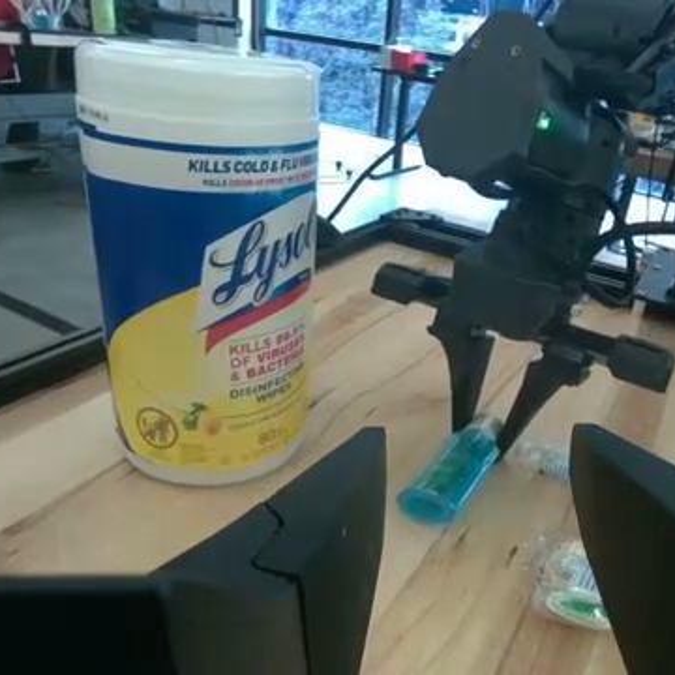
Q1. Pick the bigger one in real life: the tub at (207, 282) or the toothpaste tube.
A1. the tub

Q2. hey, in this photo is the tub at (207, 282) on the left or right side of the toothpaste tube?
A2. left

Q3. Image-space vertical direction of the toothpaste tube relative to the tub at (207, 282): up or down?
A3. down

